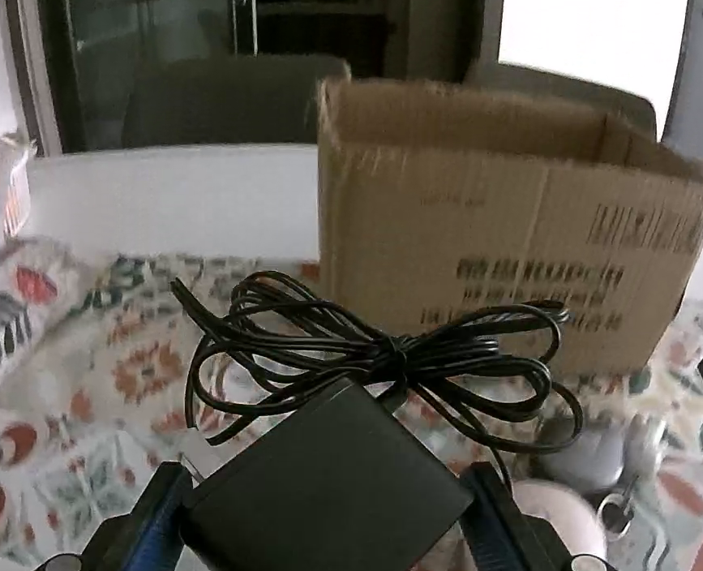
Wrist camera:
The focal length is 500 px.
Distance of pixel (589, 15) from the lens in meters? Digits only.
1.20
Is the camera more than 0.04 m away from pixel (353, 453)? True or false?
True
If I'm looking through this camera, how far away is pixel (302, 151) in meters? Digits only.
0.65
